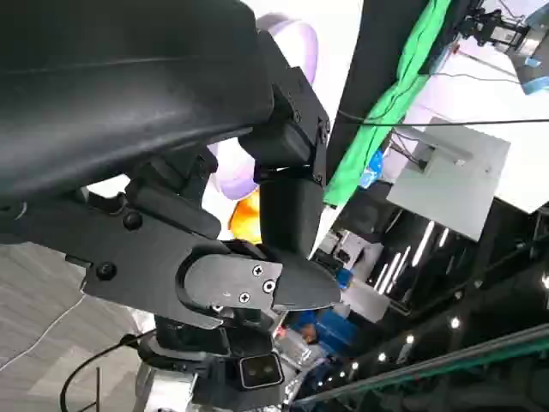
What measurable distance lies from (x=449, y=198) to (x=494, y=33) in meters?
0.550

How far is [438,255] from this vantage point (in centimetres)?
499.2

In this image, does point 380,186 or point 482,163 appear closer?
point 482,163

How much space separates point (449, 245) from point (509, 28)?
465.7 centimetres

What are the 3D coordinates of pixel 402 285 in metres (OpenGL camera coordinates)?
(1.909, -1.210, -5.204)

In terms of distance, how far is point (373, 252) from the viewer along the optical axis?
17.848 ft

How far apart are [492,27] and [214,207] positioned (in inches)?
36.04

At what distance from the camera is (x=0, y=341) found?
1.079 m

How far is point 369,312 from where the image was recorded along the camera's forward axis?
17.139ft

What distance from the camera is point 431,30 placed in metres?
0.634

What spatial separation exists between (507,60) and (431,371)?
2.849 meters

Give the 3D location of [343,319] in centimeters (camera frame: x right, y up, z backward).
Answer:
(100.9, -176.4, -527.9)

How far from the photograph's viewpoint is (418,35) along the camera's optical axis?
55.6 cm

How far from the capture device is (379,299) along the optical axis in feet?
17.233

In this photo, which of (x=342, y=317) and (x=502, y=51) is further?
(x=342, y=317)

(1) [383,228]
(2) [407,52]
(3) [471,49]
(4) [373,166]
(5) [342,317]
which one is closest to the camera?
(2) [407,52]

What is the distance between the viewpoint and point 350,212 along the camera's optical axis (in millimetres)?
2093

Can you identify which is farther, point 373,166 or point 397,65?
point 373,166

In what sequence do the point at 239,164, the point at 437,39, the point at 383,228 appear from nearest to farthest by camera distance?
the point at 239,164 → the point at 437,39 → the point at 383,228

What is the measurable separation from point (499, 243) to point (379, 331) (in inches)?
89.00

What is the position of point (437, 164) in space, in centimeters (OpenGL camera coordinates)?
(61.4, 16.8, -130.9)

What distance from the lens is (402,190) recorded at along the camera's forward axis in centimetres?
124.3

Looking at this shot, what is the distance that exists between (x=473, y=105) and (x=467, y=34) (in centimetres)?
99.0
